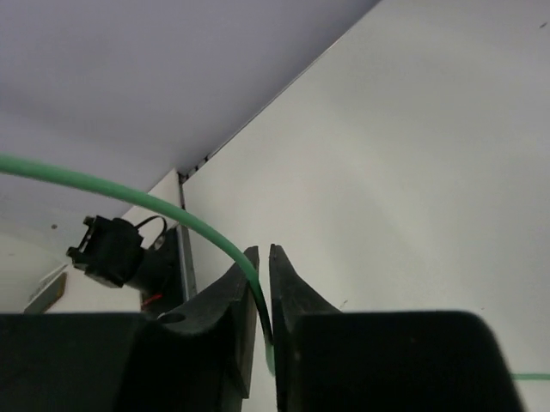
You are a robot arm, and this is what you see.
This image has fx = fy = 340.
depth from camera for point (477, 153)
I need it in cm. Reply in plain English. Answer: The camera sees point (477, 153) at a depth of 32.4 centimeters.
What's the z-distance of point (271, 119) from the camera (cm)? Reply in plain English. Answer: The camera sees point (271, 119) at a depth of 60.3 centimeters.
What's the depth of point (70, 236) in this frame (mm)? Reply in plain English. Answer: Along the camera's viewing axis, point (70, 236) is 443 millimeters out.
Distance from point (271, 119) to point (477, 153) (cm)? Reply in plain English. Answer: distance from point (477, 153) to point (271, 119) is roughly 36.0 centimeters
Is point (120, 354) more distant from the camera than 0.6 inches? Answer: yes
